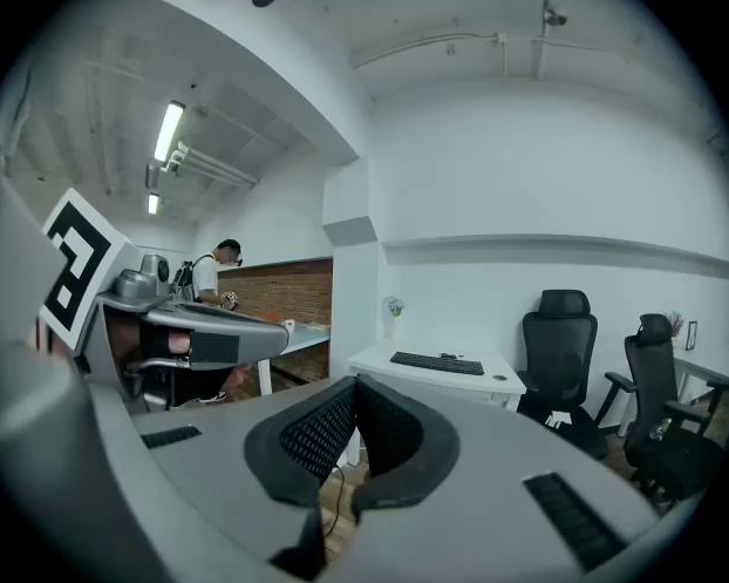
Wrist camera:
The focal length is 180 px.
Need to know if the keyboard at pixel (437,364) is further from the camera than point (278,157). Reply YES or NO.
NO

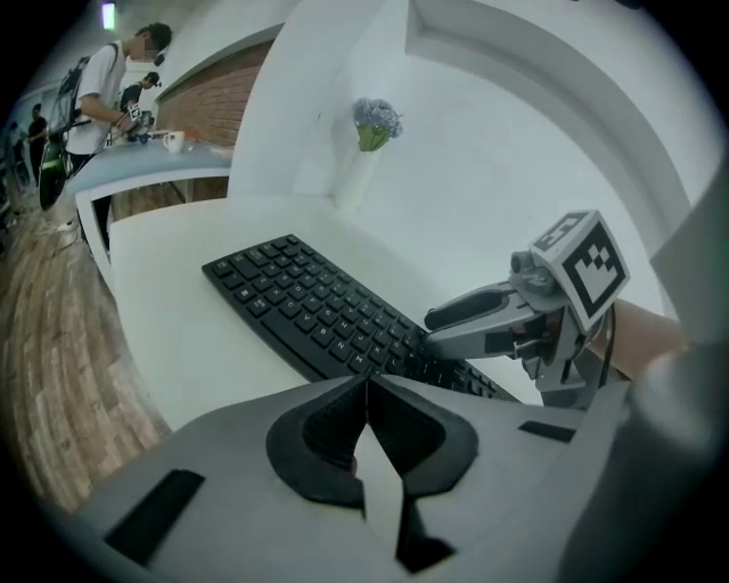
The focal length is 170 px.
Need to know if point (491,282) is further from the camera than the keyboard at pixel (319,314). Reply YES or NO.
YES

